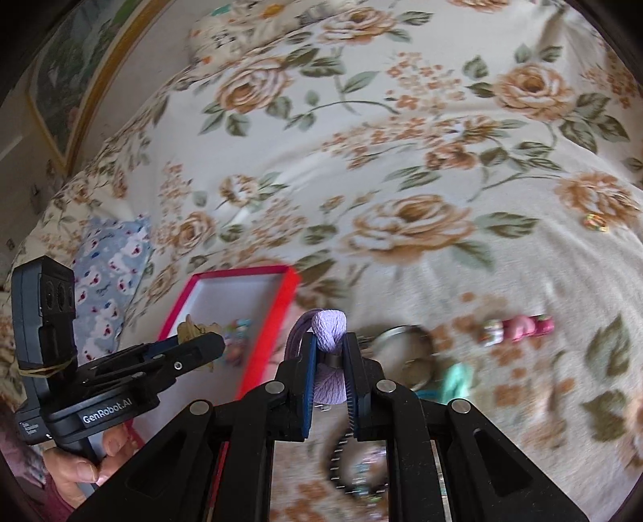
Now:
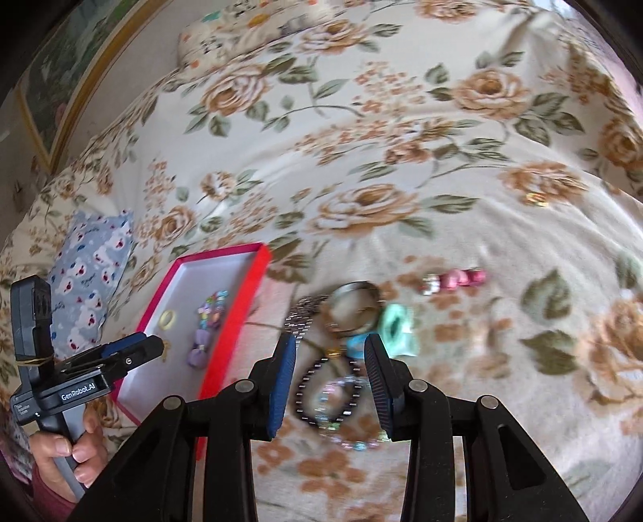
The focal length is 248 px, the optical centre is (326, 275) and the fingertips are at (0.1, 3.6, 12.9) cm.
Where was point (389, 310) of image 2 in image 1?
[450, 372]
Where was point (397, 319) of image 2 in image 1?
[459, 382]
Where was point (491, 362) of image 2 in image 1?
[549, 430]
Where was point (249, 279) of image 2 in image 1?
[275, 306]
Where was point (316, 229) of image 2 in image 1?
[352, 249]
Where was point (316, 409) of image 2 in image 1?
[355, 480]
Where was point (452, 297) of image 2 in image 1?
[516, 350]
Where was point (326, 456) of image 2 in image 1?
out of view
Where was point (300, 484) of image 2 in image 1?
out of view
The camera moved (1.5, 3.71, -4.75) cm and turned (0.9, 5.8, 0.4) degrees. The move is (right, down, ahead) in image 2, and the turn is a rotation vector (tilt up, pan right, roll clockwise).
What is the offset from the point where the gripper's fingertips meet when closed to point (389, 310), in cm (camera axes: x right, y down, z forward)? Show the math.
Same point in image 1: (450, 372)
Lens distortion: too large to triangulate
Depth ≈ 18.4 cm
Right of the camera ≈ 4.8 cm
Down from the camera ≈ 2.7 cm
From the fingertips = (right, down, depth) − fingertips = (4.8, 2.7, 18.4) − (0.1, 3.6, 12.9) = (4.7, -0.9, 5.5) cm
Between the fingers? no
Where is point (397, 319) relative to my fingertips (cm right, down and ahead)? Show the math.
Same point in image 1: (459, 382)
Lens distortion: too large to triangulate
Depth ≈ 18.5 cm
Right of the camera ≈ 5.5 cm
Down from the camera ≈ 3.5 cm
From the fingertips = (right, down, depth) − fingertips = (5.5, 3.5, 18.5) − (0.1, 3.6, 12.9) = (5.4, -0.1, 5.6) cm
Between the fingers? no
